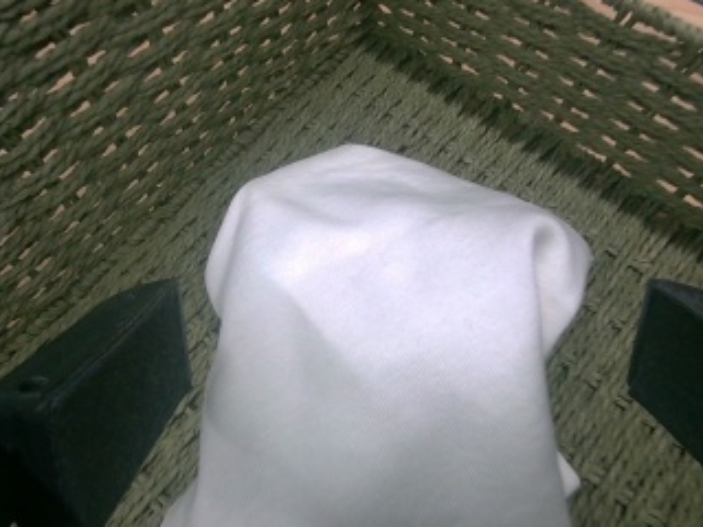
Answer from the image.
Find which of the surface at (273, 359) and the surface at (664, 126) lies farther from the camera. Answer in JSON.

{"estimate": "surface at (664, 126)"}

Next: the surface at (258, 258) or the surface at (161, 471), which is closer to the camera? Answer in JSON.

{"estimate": "surface at (258, 258)"}

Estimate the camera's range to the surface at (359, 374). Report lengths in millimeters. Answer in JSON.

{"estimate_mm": 99}

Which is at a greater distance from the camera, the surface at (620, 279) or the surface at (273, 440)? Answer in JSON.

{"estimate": "surface at (620, 279)"}

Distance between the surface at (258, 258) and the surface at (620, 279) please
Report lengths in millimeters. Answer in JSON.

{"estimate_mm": 144}

